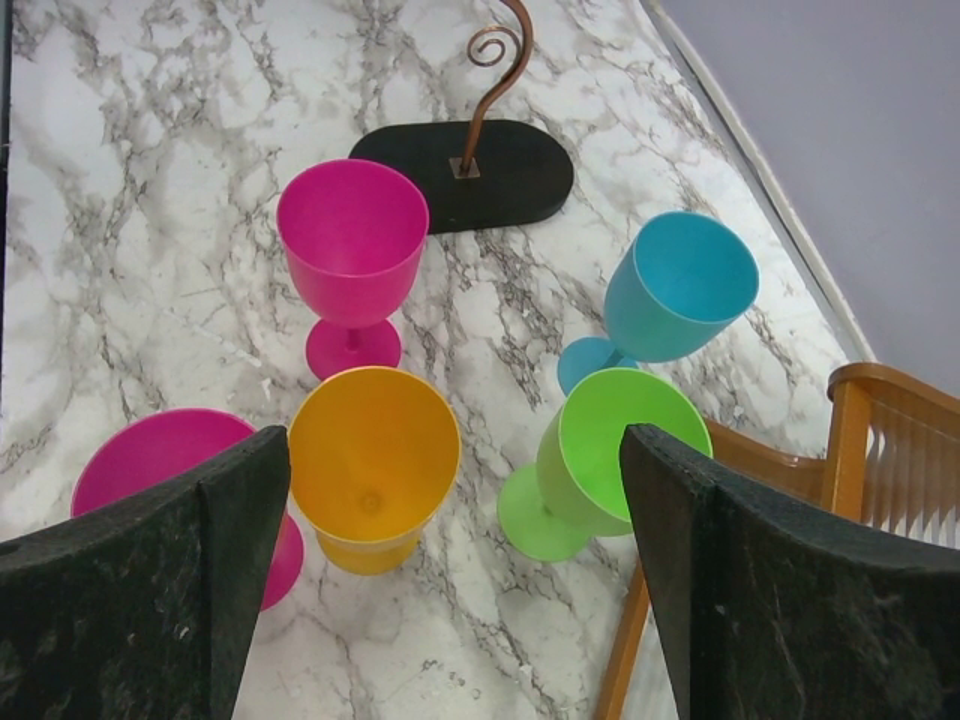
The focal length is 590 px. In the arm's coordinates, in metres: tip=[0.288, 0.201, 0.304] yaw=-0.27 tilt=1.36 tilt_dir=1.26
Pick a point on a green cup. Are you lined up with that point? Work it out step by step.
Green cup: pixel (561, 501)
Where the gripper would land if lowered vertically: (406, 538)
Error right in the image ≈ 0.082 m
Error up in the image ≈ 0.025 m
Image right, in the arm's axes = (cos(yaw), sin(yaw)) = (cos(-0.27), sin(-0.27)) = (0.964, -0.267)
Image up, in the arm's axes = (-sin(yaw), cos(yaw)) = (0.267, 0.964)
Move = error right × image right + error up × image up = 0.082 × (0.964, -0.267) + 0.025 × (0.267, 0.964) = (0.086, 0.002) m
New position = tip + move = (0.288, 0.201) + (0.086, 0.002) = (0.374, 0.203) m
Distance to move = √(0.086² + 0.002²) = 0.086 m
Lined up (within 0.02 m)? 0.086 ≥ 0.02, so no
